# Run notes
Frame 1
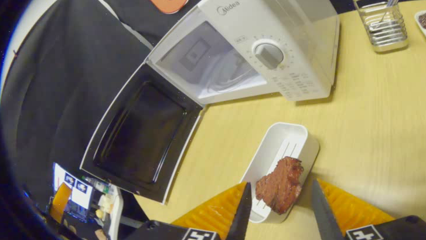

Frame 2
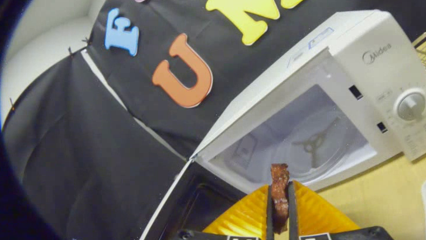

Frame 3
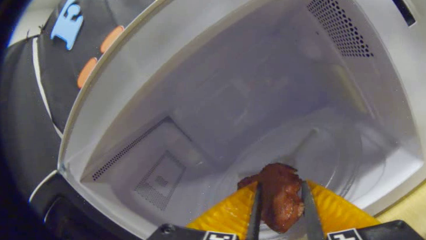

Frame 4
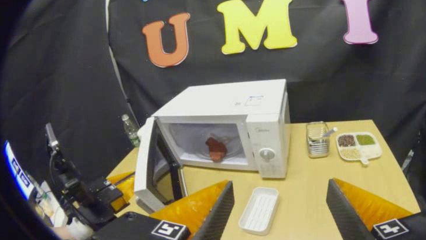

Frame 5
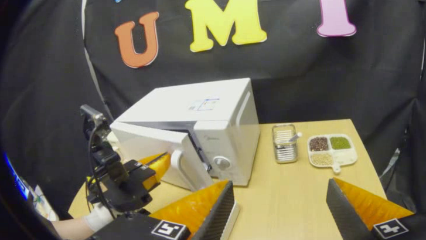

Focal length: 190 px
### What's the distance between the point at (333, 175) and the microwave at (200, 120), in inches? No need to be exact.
around 17 inches

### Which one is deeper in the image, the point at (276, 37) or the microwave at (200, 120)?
the point at (276, 37)

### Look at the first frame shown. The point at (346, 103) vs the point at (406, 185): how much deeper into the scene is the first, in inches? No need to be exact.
around 5 inches

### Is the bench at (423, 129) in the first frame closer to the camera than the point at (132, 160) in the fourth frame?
yes

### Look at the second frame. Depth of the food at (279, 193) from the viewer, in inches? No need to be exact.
around 5 inches

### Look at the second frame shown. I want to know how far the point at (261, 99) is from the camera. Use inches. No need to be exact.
around 9 inches

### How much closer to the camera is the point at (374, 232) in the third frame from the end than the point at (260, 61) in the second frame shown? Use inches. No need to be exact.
25 inches

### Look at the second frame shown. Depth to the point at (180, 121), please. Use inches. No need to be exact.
around 41 inches

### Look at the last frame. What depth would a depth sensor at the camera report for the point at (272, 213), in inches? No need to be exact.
around 17 inches

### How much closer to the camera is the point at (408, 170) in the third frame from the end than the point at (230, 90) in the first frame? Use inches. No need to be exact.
15 inches

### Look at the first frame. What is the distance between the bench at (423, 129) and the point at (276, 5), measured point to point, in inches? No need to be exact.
around 10 inches

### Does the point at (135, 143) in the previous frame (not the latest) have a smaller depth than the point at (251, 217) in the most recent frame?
no

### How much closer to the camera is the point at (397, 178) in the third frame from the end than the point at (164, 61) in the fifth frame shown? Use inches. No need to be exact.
33 inches

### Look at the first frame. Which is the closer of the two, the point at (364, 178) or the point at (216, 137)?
the point at (364, 178)

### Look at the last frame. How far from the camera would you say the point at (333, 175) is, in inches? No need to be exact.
around 18 inches

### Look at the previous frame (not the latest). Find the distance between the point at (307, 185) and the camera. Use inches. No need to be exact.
around 19 inches

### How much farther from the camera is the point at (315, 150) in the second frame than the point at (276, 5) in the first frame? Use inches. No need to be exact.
8 inches

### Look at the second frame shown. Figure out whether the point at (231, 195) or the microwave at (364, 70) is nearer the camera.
the microwave at (364, 70)

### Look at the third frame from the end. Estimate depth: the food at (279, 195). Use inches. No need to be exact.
around 5 inches

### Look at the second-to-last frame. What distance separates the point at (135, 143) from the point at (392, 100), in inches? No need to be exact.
around 51 inches

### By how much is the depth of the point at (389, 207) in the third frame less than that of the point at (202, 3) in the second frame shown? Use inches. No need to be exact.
21 inches

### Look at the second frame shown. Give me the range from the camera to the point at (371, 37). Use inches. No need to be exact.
around 4 inches

